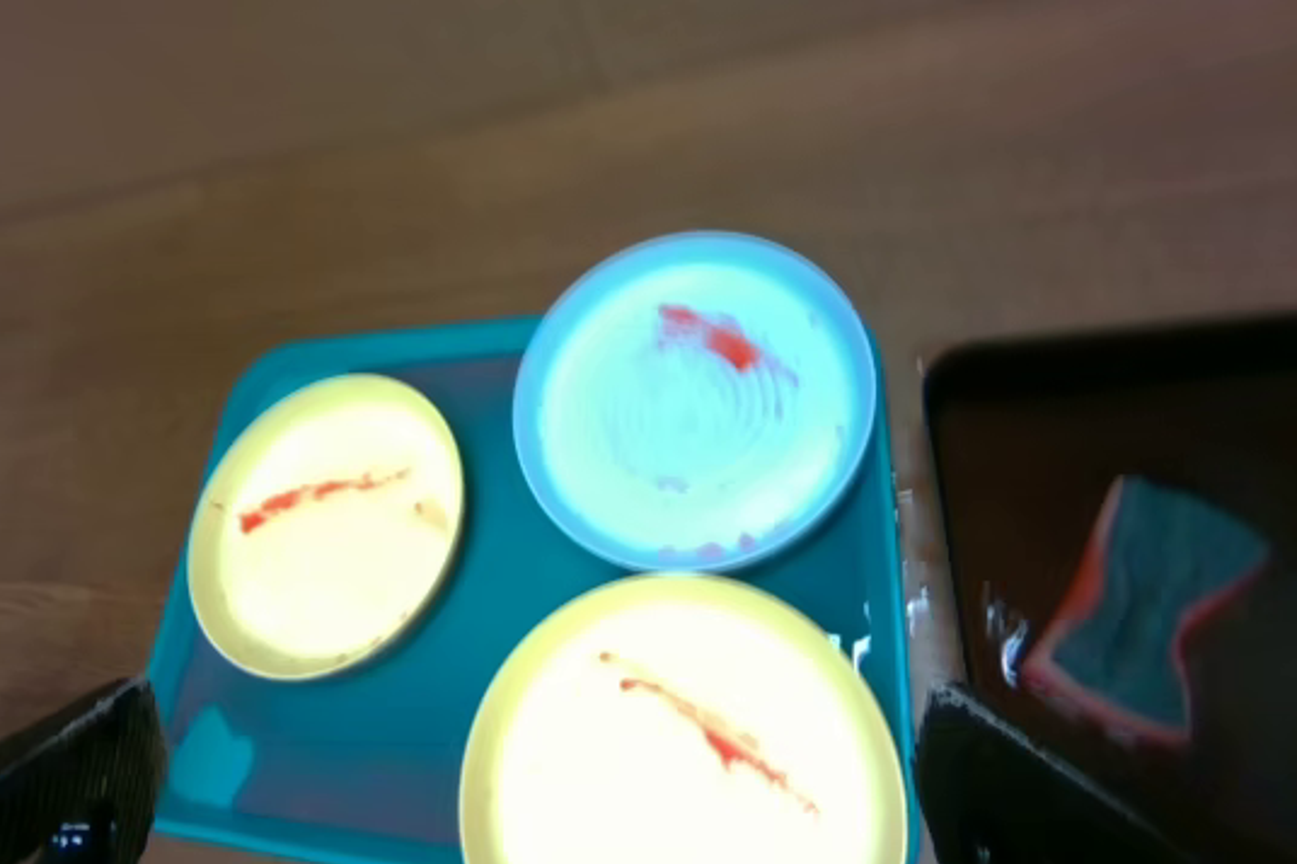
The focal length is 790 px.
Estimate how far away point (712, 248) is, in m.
0.434
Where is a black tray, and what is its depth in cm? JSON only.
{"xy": [1002, 485], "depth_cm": 35.8}
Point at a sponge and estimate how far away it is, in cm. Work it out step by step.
Pixel: (1148, 603)
Edge pixels: (1096, 719), (1207, 501)
Apparent span = sqrt((1207 - 1096)^2 + (719 - 501)^2) = 245 px
Actual span ≈ 9.7 cm
Depth = focal length * actual span / apparent span = 790 * 9.7 / 245 = 31.3 cm
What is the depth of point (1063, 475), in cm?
35.1
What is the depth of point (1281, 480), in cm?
32.2
